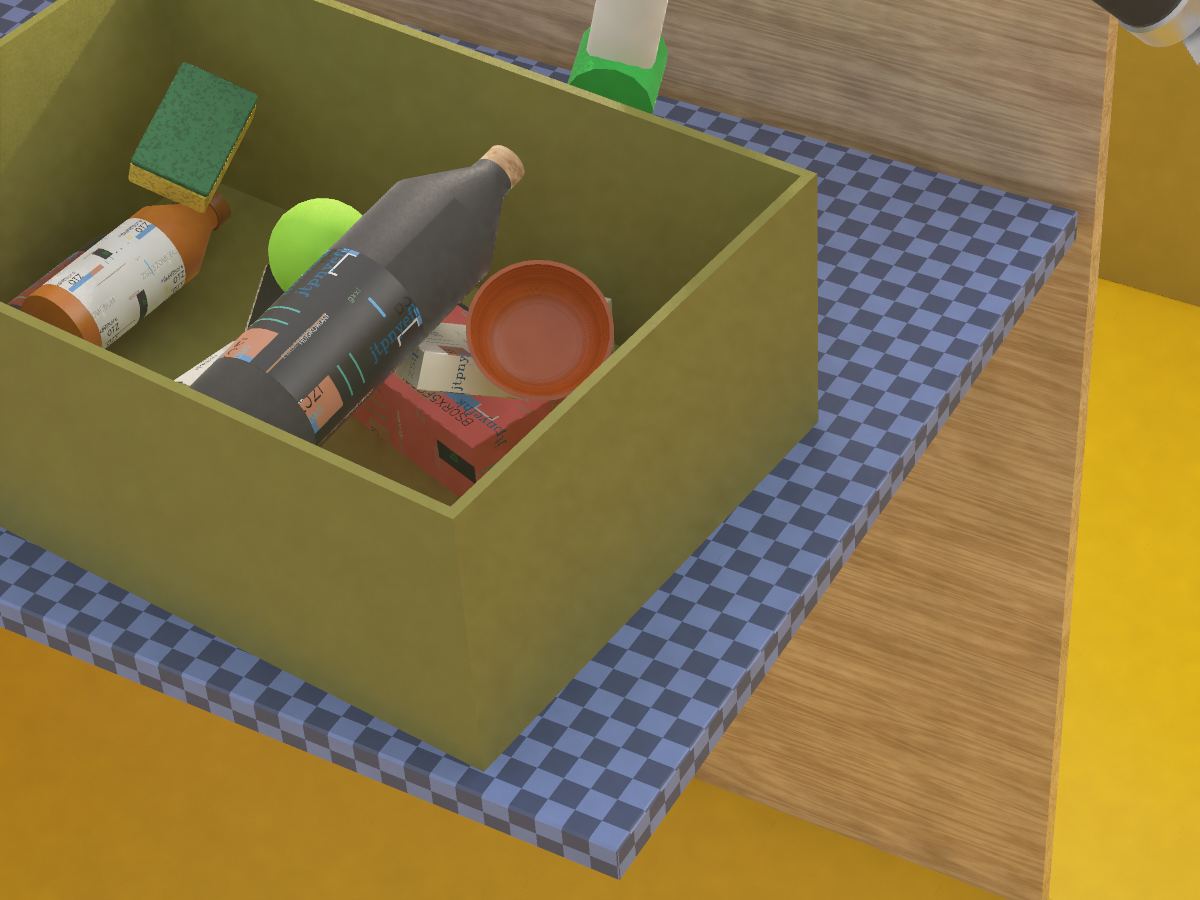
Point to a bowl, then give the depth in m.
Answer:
[539,329], 1.910 m

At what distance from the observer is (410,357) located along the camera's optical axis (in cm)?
189.7

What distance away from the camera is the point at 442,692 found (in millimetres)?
1765

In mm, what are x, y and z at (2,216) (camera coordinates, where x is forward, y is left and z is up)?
(2120, 450, 176)

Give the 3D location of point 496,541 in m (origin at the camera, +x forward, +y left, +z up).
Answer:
(1.698, 0.062, -0.055)

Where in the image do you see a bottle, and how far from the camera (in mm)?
(128, 272), 2049 mm

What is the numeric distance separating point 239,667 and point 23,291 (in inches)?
17.68

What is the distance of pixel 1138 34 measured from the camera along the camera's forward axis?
75.54 inches

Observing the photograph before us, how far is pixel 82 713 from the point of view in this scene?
3.045 metres

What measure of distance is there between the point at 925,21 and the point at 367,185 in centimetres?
44.9

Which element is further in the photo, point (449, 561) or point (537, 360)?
point (537, 360)

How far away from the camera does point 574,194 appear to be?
2.029 meters

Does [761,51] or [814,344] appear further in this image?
[761,51]

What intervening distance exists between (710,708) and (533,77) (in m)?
0.476

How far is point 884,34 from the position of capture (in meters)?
2.202

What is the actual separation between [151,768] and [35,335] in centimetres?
124.7

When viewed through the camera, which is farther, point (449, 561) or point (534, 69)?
point (534, 69)

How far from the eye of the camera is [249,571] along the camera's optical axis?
182.0 centimetres

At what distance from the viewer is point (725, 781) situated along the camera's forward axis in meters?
2.904
